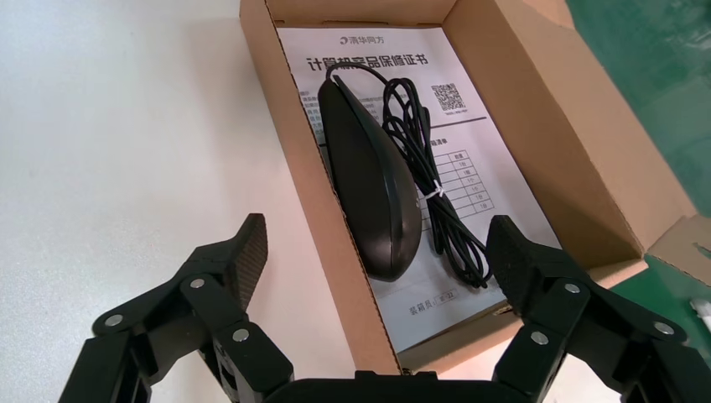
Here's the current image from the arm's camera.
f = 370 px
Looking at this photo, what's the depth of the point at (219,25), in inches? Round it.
10 inches
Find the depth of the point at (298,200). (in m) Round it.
0.22 metres
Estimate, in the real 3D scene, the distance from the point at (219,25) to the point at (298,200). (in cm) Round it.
14 centimetres
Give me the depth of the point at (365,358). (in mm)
174 millimetres
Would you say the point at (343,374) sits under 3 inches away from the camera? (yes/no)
No
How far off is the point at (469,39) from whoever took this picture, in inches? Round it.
11 inches
